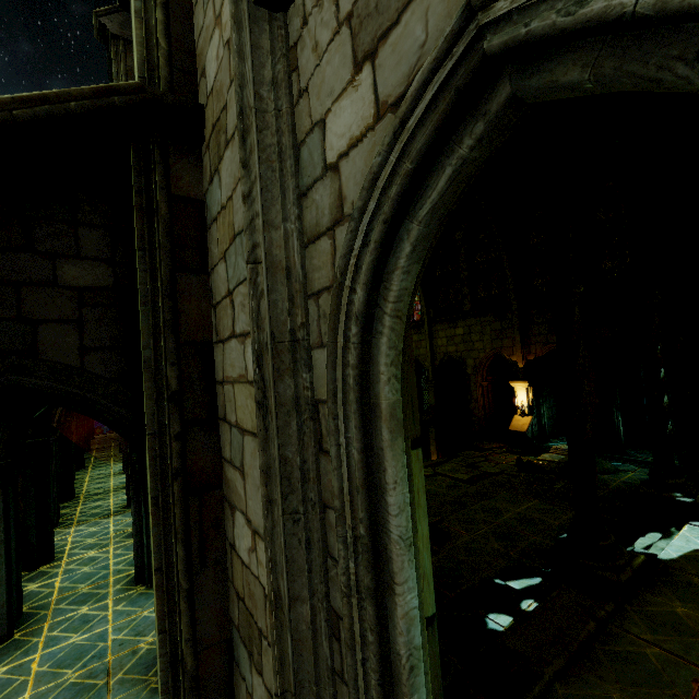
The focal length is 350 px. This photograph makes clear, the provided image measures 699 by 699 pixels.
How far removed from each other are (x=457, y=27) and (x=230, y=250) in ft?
6.59

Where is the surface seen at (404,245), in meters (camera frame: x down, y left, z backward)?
(-0.54, -0.28, -1.80)

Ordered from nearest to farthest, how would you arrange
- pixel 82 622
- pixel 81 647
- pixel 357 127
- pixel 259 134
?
1. pixel 357 127
2. pixel 259 134
3. pixel 81 647
4. pixel 82 622

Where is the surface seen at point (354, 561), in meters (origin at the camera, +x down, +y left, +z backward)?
(1.24, -0.03, -2.04)

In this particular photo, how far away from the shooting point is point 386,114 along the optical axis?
1.66 metres

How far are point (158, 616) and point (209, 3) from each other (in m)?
5.22

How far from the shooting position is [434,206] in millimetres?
1669

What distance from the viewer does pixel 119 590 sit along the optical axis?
303 inches

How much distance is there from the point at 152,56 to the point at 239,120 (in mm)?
1800

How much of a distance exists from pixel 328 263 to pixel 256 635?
2740 millimetres

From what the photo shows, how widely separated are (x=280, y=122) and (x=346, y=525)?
8.88 ft

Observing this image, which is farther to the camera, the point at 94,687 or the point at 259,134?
the point at 94,687

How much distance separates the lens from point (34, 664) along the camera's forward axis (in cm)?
580

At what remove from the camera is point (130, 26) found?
27.7ft

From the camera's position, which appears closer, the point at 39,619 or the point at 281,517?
the point at 281,517

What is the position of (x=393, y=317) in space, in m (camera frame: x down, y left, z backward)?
(-0.18, -0.25, -1.94)

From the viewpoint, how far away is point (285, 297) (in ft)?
7.86

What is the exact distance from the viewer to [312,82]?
2215 millimetres

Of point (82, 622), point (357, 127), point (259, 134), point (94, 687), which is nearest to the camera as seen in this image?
point (357, 127)

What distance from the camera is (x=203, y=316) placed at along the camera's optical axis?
3270 mm

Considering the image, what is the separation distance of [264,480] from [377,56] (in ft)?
8.11

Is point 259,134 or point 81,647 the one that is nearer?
point 259,134

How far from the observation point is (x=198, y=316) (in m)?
3.24
